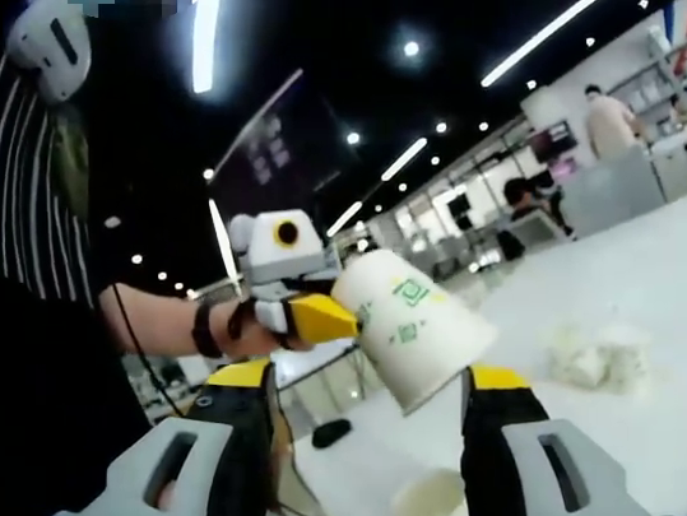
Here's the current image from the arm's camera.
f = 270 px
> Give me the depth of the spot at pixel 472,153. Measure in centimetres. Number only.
538.2
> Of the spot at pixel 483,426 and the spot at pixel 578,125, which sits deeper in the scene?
spot at pixel 578,125
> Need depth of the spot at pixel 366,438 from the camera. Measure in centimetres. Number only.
44.3
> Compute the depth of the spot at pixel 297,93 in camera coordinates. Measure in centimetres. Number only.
60.0
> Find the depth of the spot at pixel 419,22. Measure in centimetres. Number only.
196.4
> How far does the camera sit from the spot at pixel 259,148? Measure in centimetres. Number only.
73.1
